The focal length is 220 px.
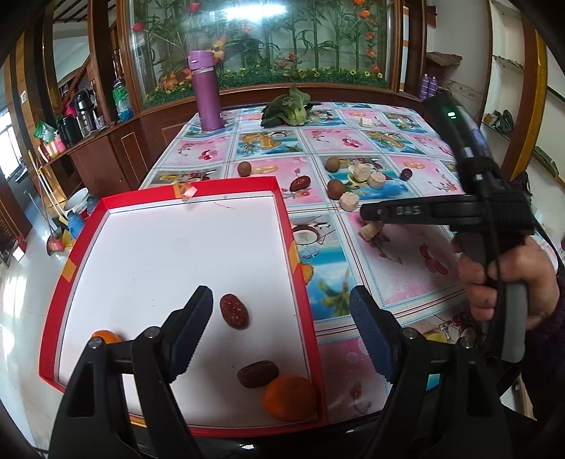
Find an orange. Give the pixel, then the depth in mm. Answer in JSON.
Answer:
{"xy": [290, 397], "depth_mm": 99}

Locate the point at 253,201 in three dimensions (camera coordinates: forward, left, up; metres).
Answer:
(0.272, 0.034, 0.040)

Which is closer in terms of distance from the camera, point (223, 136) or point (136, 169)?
point (223, 136)

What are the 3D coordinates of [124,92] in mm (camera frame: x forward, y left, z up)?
(875, 969, 874)

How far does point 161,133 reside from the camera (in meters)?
1.164

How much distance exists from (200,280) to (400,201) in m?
0.181

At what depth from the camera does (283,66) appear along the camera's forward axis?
1080 millimetres

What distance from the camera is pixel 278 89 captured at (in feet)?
3.608

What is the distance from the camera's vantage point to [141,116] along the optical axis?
1.043 meters

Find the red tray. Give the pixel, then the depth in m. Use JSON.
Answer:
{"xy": [283, 208], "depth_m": 0.227}

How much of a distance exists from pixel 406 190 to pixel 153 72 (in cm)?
154.1

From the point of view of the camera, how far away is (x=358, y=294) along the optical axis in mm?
101

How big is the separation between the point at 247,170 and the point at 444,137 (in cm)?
26.4

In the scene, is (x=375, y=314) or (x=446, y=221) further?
(x=446, y=221)

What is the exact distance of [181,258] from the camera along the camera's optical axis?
0.204 metres

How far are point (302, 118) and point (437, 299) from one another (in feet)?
1.496

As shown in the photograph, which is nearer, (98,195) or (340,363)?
(340,363)

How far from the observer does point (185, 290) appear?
0.179 metres

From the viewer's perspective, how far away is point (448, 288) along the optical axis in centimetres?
17.1
